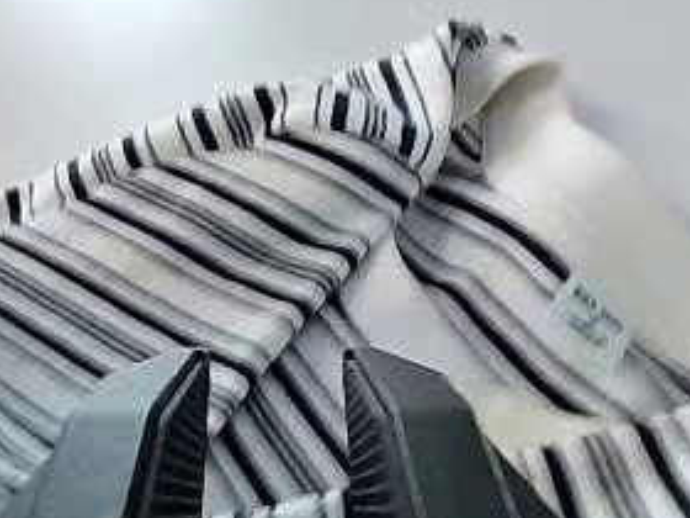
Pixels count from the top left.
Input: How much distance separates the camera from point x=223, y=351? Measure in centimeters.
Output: 15.6 centimeters
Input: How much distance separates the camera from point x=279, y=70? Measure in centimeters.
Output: 24.5 centimeters
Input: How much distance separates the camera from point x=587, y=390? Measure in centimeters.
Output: 14.4 centimeters
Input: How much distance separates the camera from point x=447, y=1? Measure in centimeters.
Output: 26.4 centimeters
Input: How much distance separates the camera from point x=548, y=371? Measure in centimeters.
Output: 14.7 centimeters
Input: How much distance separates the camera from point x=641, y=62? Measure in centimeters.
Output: 22.8 centimeters
